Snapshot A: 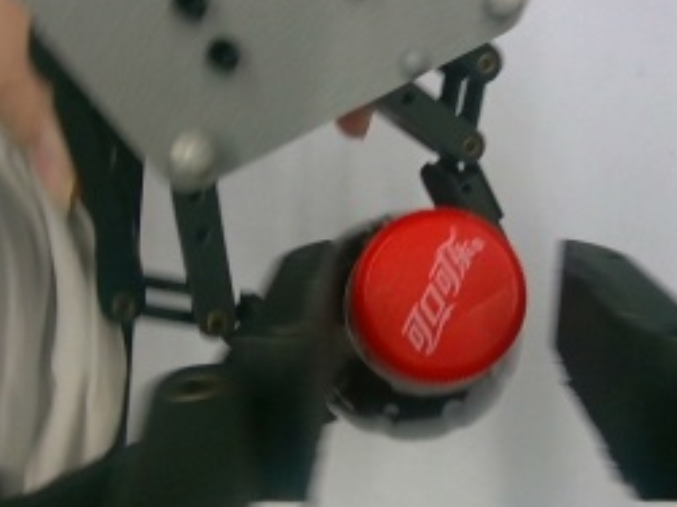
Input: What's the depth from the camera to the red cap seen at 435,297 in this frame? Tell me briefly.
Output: Roughly 105 millimeters.
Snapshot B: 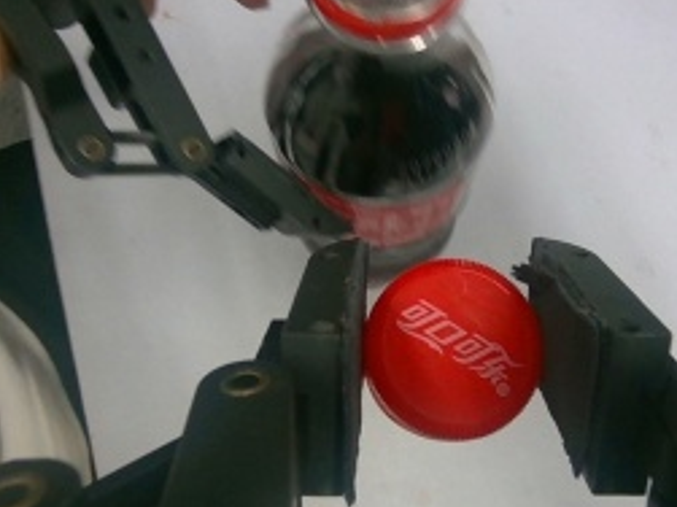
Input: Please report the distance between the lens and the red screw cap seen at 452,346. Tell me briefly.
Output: It's 86 millimeters away.
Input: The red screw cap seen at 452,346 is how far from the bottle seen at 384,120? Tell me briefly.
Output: Approximately 64 millimeters.
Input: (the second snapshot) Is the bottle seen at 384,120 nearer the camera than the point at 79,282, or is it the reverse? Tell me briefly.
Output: The bottle seen at 384,120 is closer to the camera.
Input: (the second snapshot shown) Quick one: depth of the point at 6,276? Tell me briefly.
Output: It's roughly 350 millimeters from the lens.
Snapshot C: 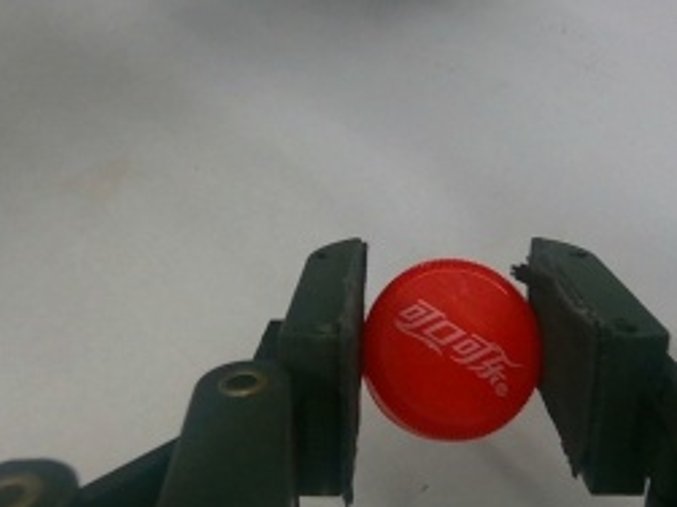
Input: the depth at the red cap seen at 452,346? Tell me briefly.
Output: Its depth is about 81 millimeters.
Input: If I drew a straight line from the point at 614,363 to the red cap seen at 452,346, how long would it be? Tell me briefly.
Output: ~22 millimeters
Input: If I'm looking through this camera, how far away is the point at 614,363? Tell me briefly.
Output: About 69 millimeters from the camera.
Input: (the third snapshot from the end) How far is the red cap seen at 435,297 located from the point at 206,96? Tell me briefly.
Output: Approximately 52 millimeters.
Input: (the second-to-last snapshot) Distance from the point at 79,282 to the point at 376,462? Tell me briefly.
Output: I get 166 millimeters.
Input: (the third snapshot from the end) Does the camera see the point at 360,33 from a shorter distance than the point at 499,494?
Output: Yes
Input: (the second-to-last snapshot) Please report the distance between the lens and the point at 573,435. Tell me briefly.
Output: Looks like 79 millimeters.
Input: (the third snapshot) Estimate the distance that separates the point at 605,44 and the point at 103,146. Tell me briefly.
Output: Straight line: 163 millimeters.
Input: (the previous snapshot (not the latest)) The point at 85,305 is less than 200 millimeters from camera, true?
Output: No
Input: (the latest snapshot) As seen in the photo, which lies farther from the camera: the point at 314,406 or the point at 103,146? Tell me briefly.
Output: The point at 103,146 is farther.
